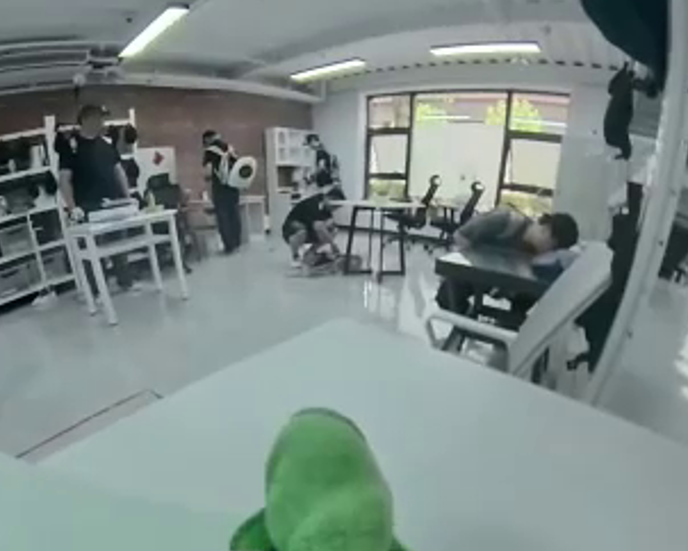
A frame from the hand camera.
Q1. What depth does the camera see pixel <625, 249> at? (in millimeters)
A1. 376 mm

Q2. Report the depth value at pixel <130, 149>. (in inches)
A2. 150.1 in

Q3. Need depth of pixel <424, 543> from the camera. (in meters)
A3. 0.166 m

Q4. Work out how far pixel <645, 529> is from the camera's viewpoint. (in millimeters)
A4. 154 mm

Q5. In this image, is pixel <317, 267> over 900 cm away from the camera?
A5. no

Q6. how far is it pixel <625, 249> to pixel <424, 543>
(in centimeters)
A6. 42.5 cm

